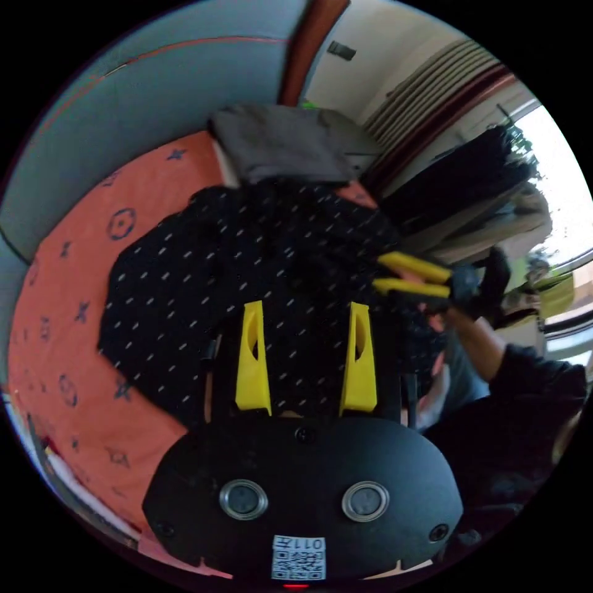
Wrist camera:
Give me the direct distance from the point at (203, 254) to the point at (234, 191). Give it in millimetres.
148 mm

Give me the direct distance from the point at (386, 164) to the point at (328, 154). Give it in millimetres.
1188 mm

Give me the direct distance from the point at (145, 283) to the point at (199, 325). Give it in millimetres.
136 mm

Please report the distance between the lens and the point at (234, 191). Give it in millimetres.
301 mm

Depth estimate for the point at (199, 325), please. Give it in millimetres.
276 mm

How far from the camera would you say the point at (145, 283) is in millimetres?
244 mm

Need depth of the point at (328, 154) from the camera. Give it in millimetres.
410 mm

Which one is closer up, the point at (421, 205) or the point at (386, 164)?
the point at (421, 205)

